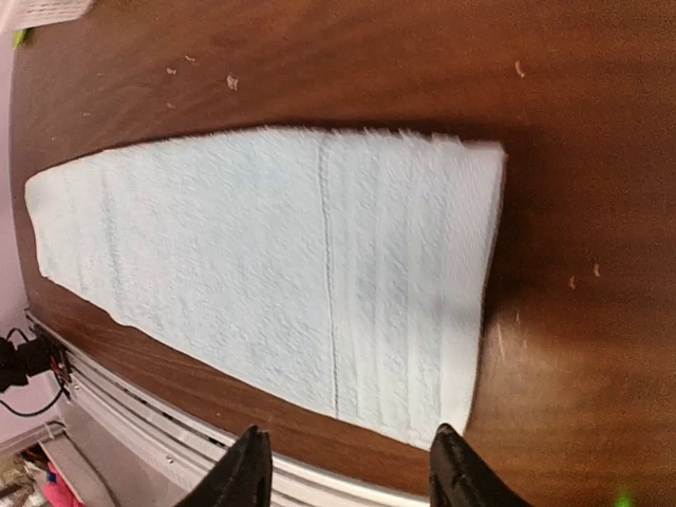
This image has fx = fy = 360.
[request] Estimate the camera's range to pixel x=119, y=468.
[reply] About 44.7 cm
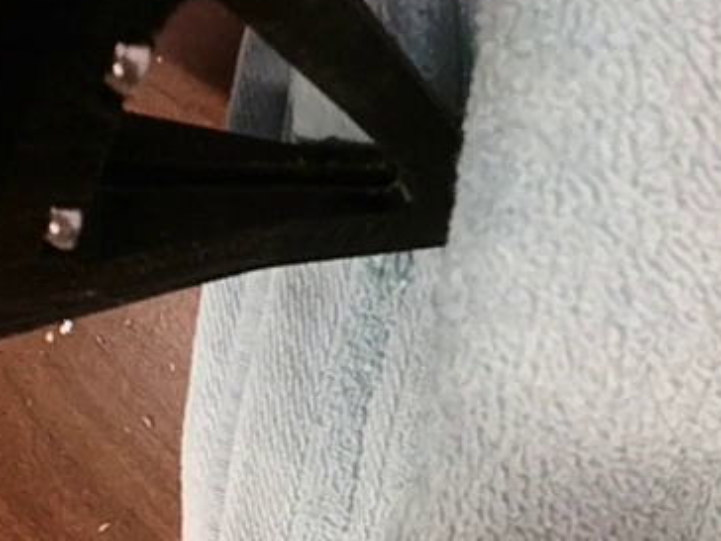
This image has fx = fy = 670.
[request] Estimate the camera's range to pixel x=569, y=58.
[reply] About 7.7 cm
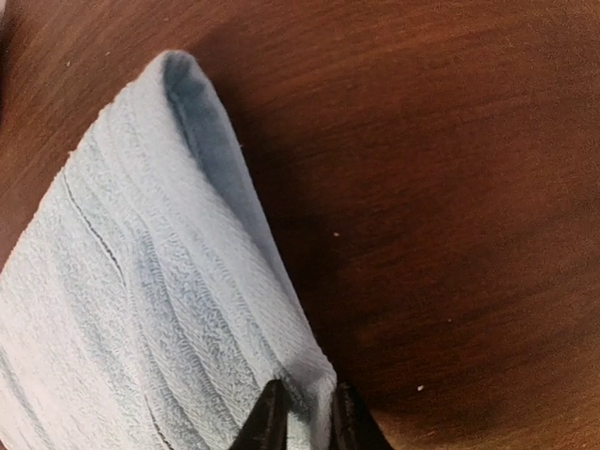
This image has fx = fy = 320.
[request] Estimate the camera's range to pixel x=133, y=373.
[reply] About 10.1 cm
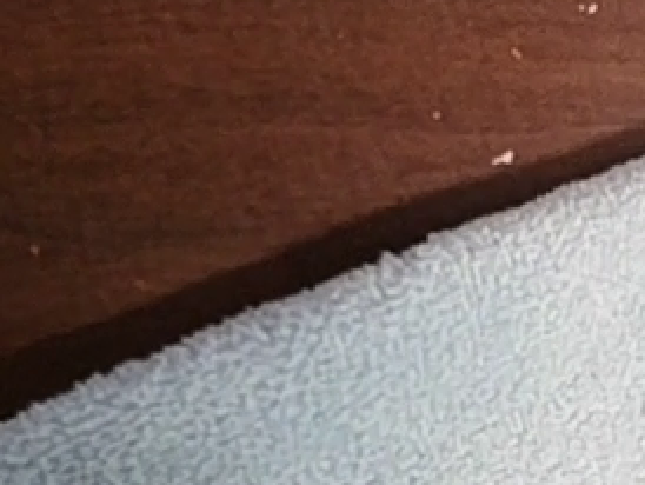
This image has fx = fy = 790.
[request] Estimate the camera's range to pixel x=469, y=271.
[reply] About 14.6 cm
